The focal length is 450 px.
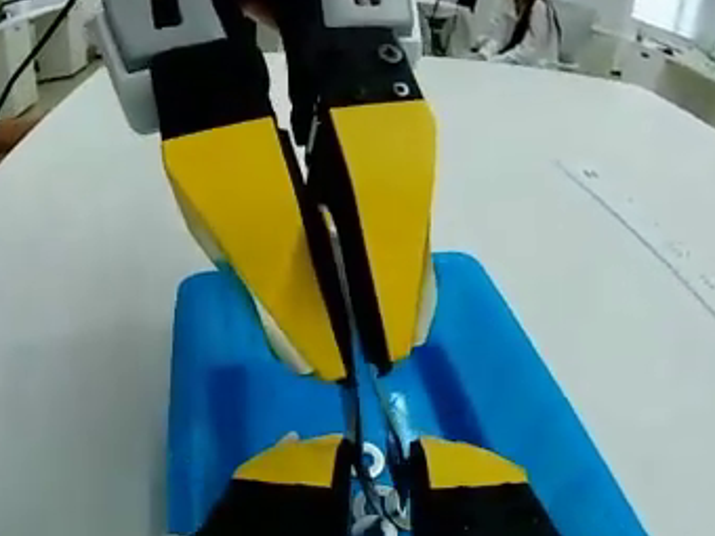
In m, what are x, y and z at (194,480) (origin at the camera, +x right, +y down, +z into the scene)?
(-0.047, 0.061, 0.111)

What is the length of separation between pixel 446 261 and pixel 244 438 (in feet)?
0.36

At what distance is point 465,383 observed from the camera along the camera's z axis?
0.18 metres

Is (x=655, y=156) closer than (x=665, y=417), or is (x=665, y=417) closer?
(x=665, y=417)

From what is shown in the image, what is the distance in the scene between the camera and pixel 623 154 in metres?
0.45

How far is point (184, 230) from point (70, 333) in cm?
10.5

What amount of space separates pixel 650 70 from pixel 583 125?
8.958ft

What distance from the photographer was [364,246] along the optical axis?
0.245 feet

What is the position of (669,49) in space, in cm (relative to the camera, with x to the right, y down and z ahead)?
(227.4, -157.7, 237.0)

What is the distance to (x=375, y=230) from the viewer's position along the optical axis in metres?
0.08

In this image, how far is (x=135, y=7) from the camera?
0.251 ft

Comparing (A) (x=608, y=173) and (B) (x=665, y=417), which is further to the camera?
(A) (x=608, y=173)

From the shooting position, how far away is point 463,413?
17.8cm

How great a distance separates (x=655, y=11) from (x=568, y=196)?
5.43 meters

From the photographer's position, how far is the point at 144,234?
26.8 cm

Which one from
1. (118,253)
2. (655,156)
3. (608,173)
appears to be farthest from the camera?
(655,156)

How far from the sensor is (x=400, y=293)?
0.07 m

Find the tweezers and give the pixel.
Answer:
(354, 406)
